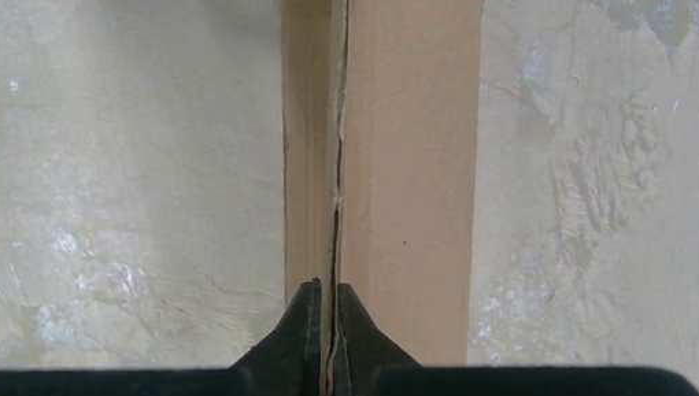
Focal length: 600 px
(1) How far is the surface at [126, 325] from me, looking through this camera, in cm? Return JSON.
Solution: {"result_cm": 30.6}
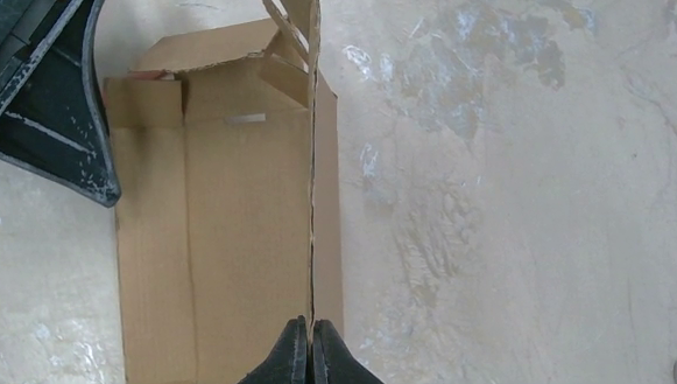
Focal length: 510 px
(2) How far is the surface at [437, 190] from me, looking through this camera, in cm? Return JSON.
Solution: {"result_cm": 38.0}
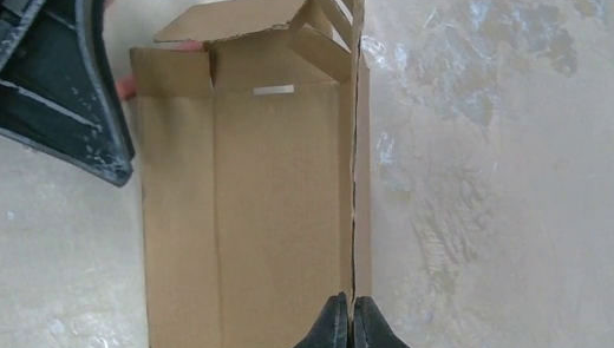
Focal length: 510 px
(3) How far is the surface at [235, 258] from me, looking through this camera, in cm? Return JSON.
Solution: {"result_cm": 35.2}
